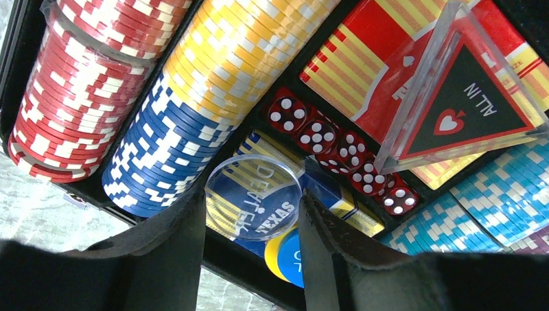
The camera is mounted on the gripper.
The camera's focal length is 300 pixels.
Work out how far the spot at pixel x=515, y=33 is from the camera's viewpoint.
Around 11.3 cm
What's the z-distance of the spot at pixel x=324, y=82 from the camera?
Around 12.5 cm
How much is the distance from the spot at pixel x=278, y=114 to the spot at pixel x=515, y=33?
Around 9.5 cm
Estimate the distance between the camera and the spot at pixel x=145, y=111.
Around 12.2 cm
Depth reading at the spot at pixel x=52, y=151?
Around 12.5 cm
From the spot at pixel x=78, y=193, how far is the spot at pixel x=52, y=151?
Around 2.9 cm
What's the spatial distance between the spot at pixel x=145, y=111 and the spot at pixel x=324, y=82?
Around 7.5 cm
